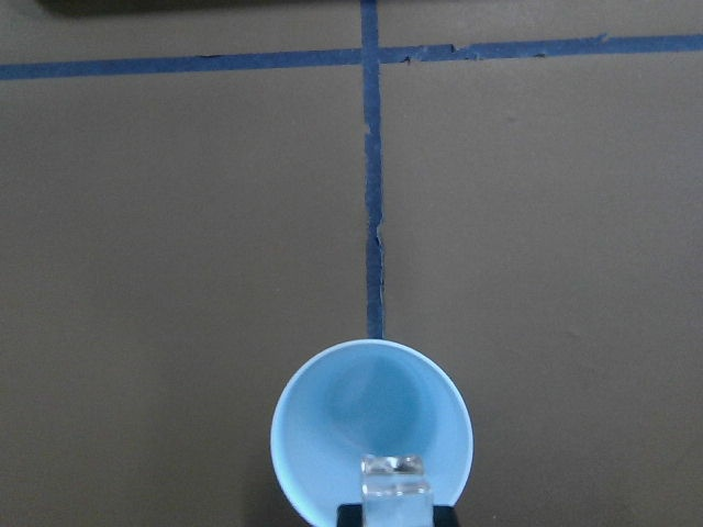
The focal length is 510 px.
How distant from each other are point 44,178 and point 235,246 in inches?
4.84

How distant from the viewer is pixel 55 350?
0.950 ft

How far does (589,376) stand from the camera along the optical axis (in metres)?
0.274

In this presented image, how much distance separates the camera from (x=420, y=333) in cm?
28.0

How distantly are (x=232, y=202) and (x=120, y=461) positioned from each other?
157 mm

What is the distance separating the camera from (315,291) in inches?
11.25

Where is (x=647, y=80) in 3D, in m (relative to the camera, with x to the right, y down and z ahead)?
(0.168, -0.103, 0.289)

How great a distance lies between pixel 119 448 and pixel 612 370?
27.4 centimetres

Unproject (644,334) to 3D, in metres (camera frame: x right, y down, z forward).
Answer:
(0.158, 0.039, 0.275)

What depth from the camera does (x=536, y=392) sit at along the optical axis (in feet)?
0.900

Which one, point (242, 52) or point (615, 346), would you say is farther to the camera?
point (242, 52)

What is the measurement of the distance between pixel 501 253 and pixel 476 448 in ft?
0.351

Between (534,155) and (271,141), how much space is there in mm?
150

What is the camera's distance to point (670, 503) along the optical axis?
26.5 centimetres

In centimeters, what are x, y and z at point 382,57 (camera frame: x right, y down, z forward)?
(1.8, -12.0, 29.8)

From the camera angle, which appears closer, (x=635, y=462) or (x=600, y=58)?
(x=635, y=462)

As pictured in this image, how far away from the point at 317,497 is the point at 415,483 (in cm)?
7.5

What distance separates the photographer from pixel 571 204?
28.4 cm

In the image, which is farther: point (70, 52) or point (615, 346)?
point (70, 52)

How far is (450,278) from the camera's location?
0.283 metres

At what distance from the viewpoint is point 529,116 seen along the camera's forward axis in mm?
290
